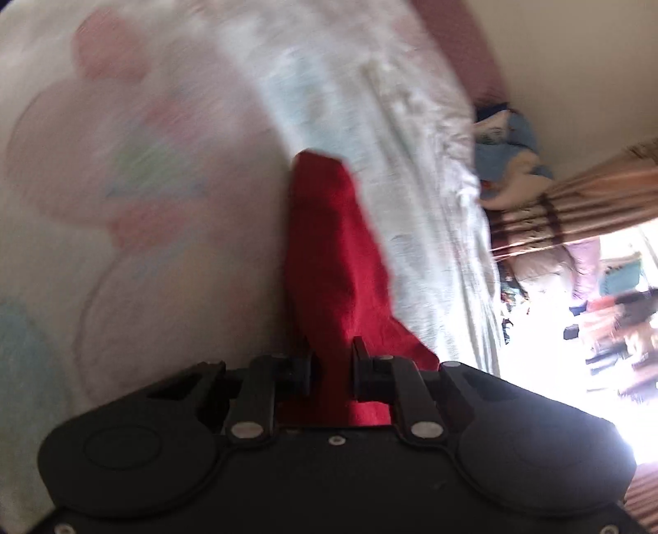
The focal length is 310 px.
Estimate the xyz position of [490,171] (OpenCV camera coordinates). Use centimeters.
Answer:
(86.2, -54.3, 150.2)

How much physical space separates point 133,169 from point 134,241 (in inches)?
1.28

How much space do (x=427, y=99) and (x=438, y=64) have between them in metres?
0.297

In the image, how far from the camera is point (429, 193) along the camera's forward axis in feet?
1.569

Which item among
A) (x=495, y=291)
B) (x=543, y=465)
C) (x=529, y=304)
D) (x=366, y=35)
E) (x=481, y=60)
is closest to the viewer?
(x=543, y=465)

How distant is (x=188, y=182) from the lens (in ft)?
0.412

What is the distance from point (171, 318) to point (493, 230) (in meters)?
1.670

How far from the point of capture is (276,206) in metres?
0.173

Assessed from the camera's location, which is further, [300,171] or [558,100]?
[558,100]

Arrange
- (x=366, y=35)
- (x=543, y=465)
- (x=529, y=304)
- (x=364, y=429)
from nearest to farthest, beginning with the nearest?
(x=543, y=465) → (x=364, y=429) → (x=366, y=35) → (x=529, y=304)

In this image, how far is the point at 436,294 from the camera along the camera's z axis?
0.389 m

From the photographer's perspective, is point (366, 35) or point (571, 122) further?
point (571, 122)

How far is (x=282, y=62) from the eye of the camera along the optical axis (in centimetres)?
24.1

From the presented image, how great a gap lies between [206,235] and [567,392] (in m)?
2.905

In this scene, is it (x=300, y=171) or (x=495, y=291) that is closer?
(x=300, y=171)

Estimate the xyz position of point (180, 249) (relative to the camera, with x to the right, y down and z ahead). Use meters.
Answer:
(-0.066, -0.007, 0.115)

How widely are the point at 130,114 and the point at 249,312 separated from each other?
11.2 centimetres

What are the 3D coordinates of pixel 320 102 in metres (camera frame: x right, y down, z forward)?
(-0.017, -0.169, 0.278)

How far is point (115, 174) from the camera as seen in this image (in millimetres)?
95

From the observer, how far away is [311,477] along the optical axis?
1.83 inches

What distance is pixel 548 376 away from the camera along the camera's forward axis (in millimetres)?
2031

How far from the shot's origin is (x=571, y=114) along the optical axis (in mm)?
1449

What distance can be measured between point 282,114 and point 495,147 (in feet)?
5.583
